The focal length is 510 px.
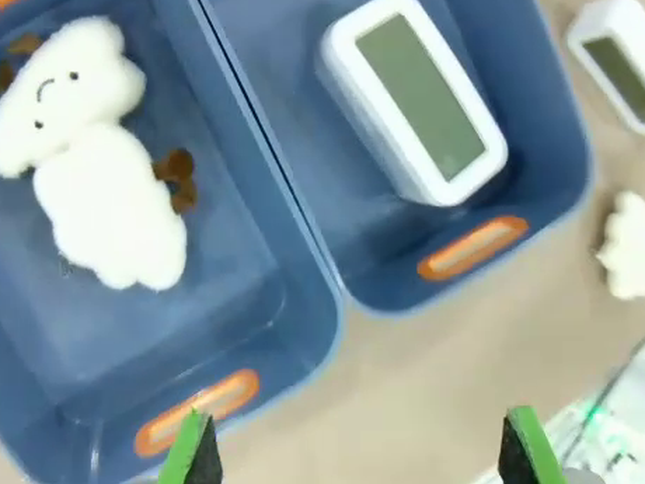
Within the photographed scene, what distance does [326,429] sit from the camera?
14.72 inches

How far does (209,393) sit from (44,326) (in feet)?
0.398

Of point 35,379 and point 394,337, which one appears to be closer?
point 35,379

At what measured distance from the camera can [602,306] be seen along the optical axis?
0.456 metres

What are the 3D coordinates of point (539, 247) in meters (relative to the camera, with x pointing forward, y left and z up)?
(0.421, -0.191, -0.003)

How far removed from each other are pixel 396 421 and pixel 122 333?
0.225 m

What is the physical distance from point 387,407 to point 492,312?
120mm

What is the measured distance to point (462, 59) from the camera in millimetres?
366

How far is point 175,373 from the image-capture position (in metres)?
0.327

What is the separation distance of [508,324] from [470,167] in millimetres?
168

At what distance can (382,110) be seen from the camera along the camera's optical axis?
29.9cm

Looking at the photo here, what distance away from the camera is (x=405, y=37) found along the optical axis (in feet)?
0.985

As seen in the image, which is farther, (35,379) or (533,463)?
(35,379)

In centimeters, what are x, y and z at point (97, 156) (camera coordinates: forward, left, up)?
(25.1, 12.0, 4.7)

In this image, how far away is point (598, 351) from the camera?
46.1cm

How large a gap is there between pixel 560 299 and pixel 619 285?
0.217 ft

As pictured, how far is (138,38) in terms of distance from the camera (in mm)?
299

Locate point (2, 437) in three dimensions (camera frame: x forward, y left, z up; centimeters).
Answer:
(21.5, 16.8, -9.8)

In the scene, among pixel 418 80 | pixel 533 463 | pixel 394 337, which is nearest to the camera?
pixel 533 463

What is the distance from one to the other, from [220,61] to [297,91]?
0.107m

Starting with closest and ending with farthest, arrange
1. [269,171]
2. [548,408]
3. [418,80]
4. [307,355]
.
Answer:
1. [269,171]
2. [307,355]
3. [418,80]
4. [548,408]

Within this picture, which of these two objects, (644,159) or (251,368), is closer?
(251,368)

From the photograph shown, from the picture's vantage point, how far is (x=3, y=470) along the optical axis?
11.70 inches
